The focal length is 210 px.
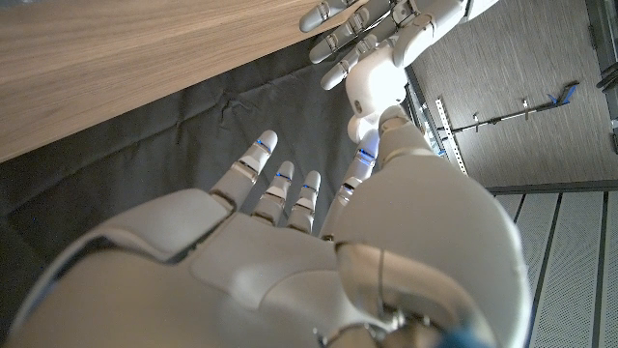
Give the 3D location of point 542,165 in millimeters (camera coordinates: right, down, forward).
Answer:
(1709, -107, 1600)

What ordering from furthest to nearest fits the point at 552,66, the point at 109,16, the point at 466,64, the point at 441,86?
the point at 441,86 → the point at 466,64 → the point at 552,66 → the point at 109,16

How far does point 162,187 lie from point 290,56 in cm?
45.0

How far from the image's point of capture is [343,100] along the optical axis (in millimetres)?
728

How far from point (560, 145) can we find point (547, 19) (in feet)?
2.51

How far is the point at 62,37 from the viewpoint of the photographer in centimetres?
20.7

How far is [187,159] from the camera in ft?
1.47

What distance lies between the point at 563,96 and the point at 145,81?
6.900 ft

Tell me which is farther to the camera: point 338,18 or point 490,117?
point 490,117

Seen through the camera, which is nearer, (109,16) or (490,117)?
(109,16)

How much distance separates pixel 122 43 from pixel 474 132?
2.18 m

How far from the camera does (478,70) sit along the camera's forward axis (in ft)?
5.01

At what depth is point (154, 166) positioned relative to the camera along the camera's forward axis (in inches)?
16.41

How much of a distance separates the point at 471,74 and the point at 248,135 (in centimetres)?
179.1

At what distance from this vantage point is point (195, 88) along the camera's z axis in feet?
1.51

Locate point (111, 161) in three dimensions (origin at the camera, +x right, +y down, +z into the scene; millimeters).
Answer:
(-358, -32, 381)

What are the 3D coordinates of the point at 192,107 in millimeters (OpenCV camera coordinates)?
(-257, -145, 459)

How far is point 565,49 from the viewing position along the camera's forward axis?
4.041ft

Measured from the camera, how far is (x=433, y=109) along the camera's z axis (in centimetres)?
187.7

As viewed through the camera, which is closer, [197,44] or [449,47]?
[197,44]

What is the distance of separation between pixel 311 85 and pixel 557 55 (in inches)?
63.72

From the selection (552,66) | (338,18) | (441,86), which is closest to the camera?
(338,18)

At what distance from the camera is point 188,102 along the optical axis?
0.46m
